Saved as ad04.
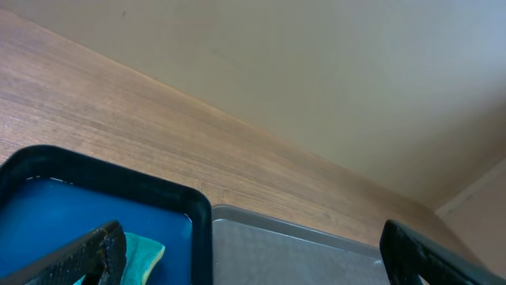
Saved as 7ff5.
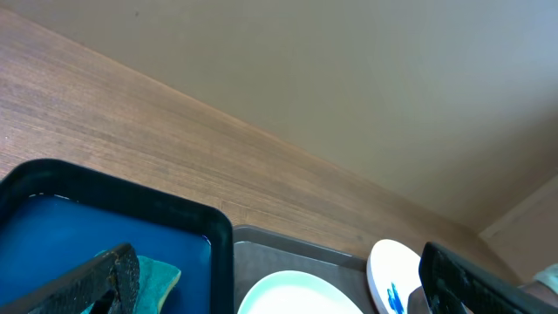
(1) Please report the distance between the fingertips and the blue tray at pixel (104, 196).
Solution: 0.236 m
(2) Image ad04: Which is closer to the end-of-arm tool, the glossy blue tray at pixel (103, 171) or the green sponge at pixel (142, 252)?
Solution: The green sponge
